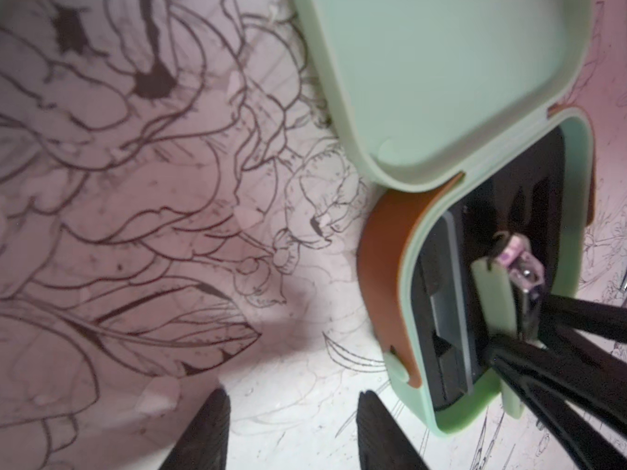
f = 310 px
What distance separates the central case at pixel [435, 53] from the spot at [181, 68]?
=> approximately 68 mm
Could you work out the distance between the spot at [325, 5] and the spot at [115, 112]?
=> approximately 55 mm
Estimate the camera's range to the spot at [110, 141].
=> approximately 63 mm
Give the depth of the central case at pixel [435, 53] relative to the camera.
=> approximately 89 mm
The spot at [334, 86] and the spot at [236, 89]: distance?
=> approximately 25 mm
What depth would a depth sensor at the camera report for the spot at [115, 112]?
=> approximately 62 mm
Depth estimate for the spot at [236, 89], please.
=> approximately 74 mm
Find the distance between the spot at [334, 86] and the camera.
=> approximately 80 mm
